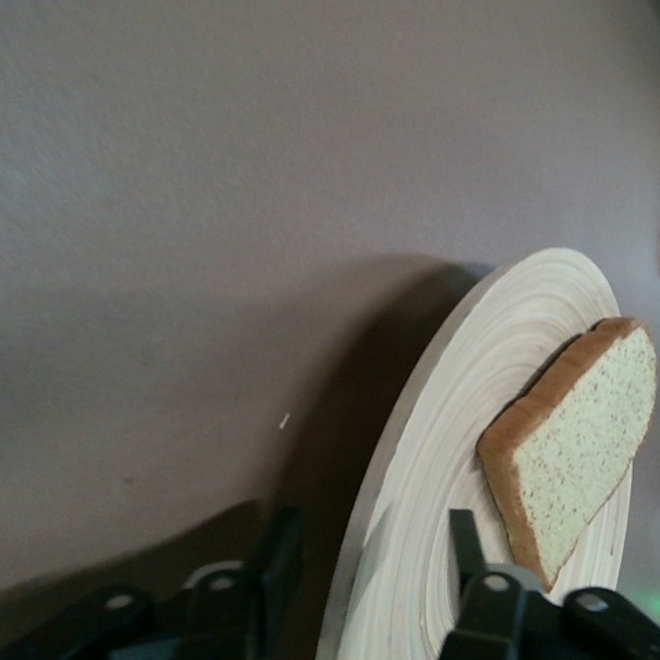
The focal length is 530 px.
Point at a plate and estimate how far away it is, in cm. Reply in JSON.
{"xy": [391, 601], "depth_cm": 18.9}
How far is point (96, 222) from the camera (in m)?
0.12
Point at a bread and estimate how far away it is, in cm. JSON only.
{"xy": [558, 450], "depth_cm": 27.2}
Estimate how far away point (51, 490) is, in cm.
11.7
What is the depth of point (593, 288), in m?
0.29
